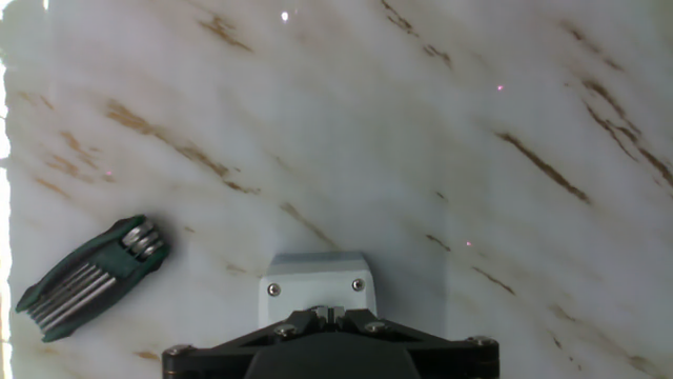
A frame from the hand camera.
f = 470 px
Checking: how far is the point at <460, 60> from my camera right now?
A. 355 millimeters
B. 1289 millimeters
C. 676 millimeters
A
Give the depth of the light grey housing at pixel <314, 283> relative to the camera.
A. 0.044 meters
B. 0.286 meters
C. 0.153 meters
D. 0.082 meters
B
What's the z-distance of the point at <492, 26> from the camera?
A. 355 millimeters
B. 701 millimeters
A
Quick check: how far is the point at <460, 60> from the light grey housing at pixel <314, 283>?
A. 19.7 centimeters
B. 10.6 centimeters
A
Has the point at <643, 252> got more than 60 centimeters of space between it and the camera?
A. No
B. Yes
A
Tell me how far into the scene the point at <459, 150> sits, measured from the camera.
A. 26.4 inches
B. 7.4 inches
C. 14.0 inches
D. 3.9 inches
C
